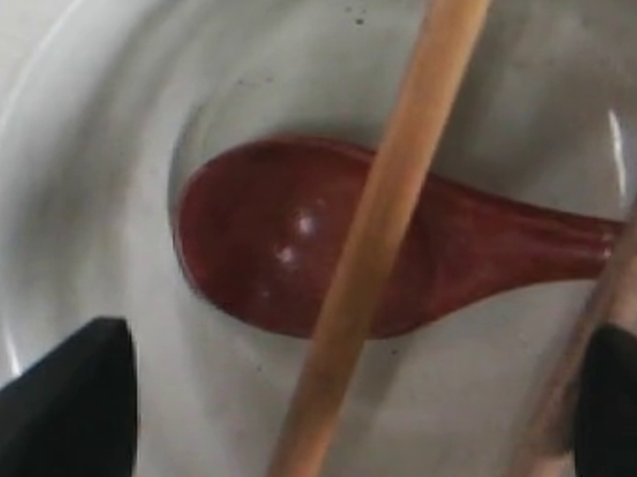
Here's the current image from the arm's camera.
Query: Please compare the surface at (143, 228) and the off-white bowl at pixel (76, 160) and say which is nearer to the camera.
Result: The off-white bowl at pixel (76, 160)
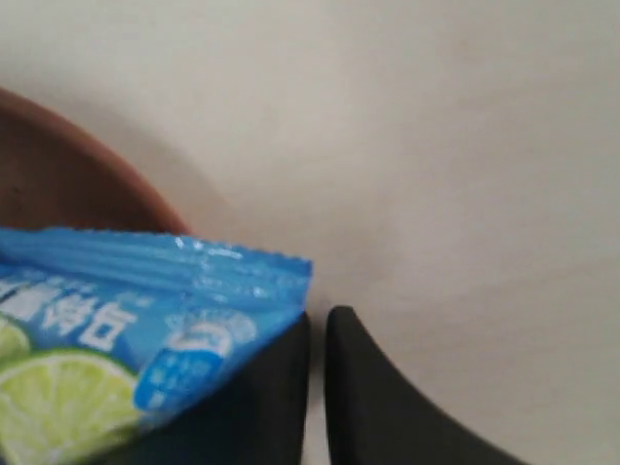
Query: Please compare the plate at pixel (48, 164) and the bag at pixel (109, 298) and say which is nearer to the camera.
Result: The bag
